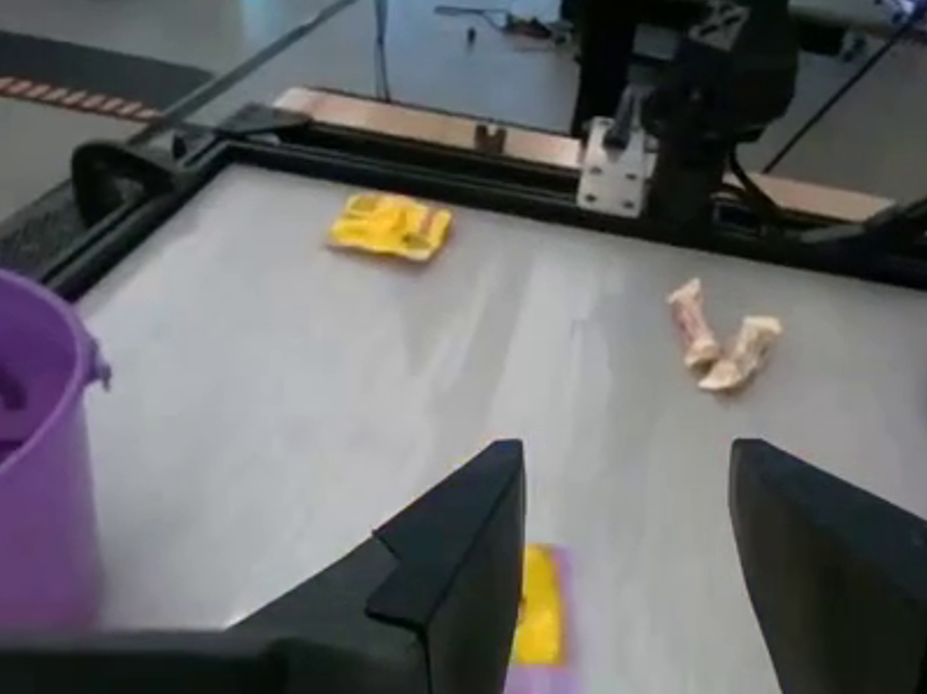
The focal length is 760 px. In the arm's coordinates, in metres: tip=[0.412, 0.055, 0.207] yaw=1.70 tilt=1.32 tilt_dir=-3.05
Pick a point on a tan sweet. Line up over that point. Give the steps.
Tan sweet: at (686, 302)
Where the gripper would land: below the image
Error right in the image ≈ 0.097 m
Error up in the image ≈ 0.357 m
Image right, in the arm's axes = (cos(yaw), sin(yaw)) = (cos(1.70), sin(1.70)) = (-0.129, 0.992)
Image up, in the arm's axes = (-sin(yaw), cos(yaw)) = (-0.992, -0.129)
Move = error right × image right + error up × image up = 0.097 × (-0.129, 0.992) + 0.357 × (-0.992, -0.129) = (-0.367, 0.050) m
New position = tip + move = (0.412, 0.055) + (-0.367, 0.050) = (0.045, 0.105) m
Length of the move = √((-0.367)² + 0.050²) = 0.370 m
Lined up already (within 0.02 m)? 0.370 ≥ 0.02, so no
